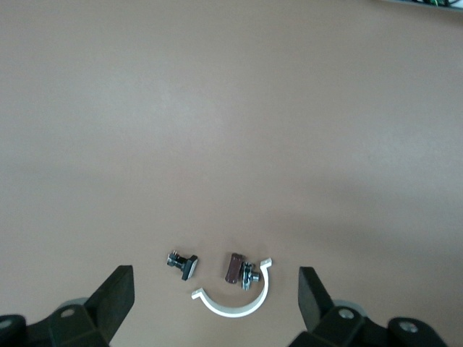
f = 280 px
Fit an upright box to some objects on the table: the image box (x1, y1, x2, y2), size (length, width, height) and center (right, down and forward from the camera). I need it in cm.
- black metal connector: [167, 251, 198, 280]; [6.5, 5.0, 2.8]; [-11.1, 20.1, 63.0] cm

